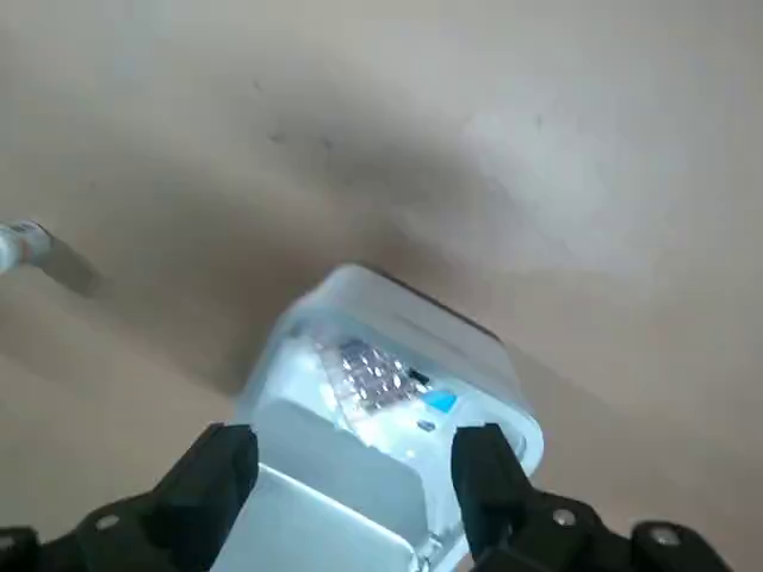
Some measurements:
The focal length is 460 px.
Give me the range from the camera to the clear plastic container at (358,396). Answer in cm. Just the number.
34.3
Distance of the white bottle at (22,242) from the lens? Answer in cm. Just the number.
33.9
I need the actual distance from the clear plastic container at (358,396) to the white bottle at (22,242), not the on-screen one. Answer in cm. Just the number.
27.5
